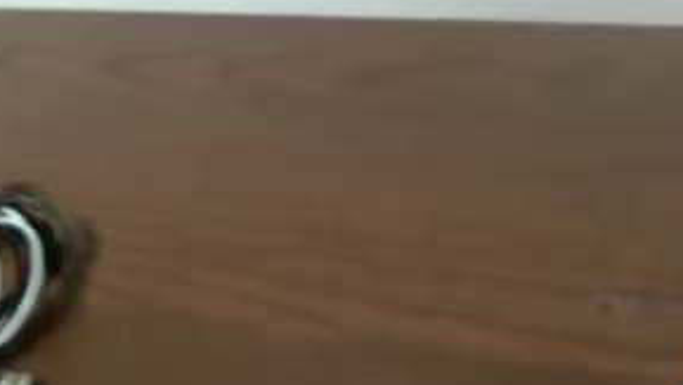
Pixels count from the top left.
<question>how much further back is pixel (589, 48) compared to pixel (587, 315)
Round it.</question>
<answer>21 centimeters</answer>
<question>how much further back is pixel (584, 95) compared to pixel (679, 360)
Round it.</question>
<answer>18 centimeters</answer>
<question>how much further back is pixel (610, 60) compared to pixel (516, 374)
Round it.</question>
<answer>21 centimeters</answer>
<question>I'd like to know the distance between pixel (393, 348) and pixel (584, 95). Round it.</question>
<answer>25 centimeters</answer>
<question>Distance of pixel (393, 348) from the lens? Round it.</question>
<answer>33 centimeters</answer>
<question>How far is it from pixel (589, 48) over to pixel (679, 360)? Round it.</question>
<answer>29 centimeters</answer>
<question>Distance between pixel (516, 374) and pixel (587, 315) please
Round it.</question>
<answer>5 centimeters</answer>
